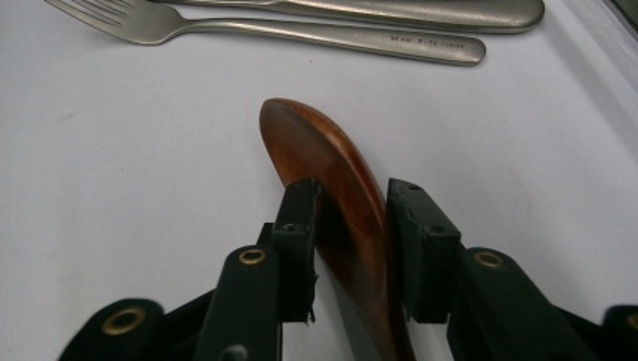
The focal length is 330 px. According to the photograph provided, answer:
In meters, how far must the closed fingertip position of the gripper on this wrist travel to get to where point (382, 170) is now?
0.02

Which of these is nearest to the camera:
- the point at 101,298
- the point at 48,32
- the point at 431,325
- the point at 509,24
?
the point at 431,325

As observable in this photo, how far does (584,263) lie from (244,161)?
0.12 m

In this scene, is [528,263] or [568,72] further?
[568,72]

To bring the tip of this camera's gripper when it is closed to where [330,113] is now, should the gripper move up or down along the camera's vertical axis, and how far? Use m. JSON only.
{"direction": "up", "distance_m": 0.034}

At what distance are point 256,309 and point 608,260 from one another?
0.366 feet

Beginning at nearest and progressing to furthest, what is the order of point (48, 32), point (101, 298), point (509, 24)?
point (101, 298)
point (509, 24)
point (48, 32)

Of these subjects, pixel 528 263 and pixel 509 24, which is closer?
pixel 528 263

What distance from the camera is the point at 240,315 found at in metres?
0.05

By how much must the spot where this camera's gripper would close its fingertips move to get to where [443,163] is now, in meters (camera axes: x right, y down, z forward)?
(0.036, -0.015, 0.004)

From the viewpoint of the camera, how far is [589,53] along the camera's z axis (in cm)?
12.6

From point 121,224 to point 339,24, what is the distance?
0.12 m

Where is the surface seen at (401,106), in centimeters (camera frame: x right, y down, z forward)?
(3.2, -2.9, 12.5)

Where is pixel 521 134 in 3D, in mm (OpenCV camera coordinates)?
(74, -17, 117)

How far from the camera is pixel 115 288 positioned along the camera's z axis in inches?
4.32

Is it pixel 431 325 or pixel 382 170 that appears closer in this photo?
pixel 431 325

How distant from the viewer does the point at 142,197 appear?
4.73 inches

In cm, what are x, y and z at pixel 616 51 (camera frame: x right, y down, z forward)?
(11.5, -5.0, 12.6)

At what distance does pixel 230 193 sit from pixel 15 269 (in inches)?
3.14

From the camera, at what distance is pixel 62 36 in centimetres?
15.0

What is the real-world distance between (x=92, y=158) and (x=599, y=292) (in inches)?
7.14

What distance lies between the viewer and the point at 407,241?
0.08m

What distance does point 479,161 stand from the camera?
4.54 inches

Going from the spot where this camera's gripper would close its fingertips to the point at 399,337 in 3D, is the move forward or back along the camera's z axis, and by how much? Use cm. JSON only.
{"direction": "back", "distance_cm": 3.6}

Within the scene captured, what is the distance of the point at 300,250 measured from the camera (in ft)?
0.23

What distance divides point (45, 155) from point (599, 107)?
213 millimetres

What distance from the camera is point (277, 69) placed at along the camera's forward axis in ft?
0.44
